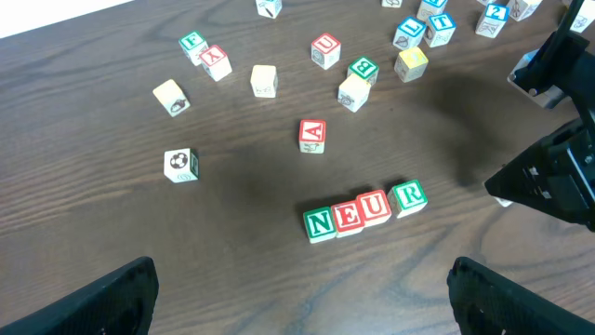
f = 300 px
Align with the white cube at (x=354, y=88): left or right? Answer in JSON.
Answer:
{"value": "right"}
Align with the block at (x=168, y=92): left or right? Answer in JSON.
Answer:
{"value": "left"}
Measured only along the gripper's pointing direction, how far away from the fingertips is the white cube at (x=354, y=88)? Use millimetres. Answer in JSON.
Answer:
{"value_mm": 312}
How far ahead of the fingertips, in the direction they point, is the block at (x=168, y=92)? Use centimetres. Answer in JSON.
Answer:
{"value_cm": 32.1}
